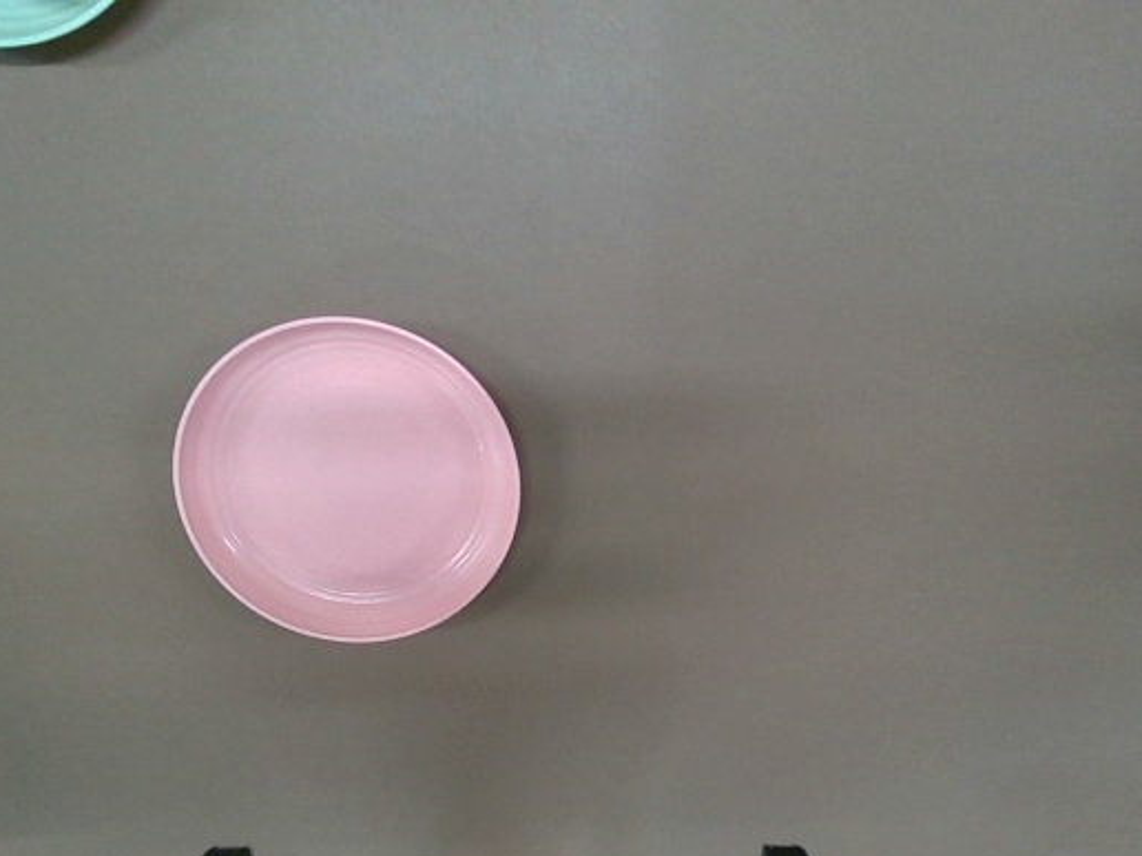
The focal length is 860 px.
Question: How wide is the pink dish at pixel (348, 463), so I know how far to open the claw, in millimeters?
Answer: 196

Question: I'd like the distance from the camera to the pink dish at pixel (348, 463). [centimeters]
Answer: 51.0

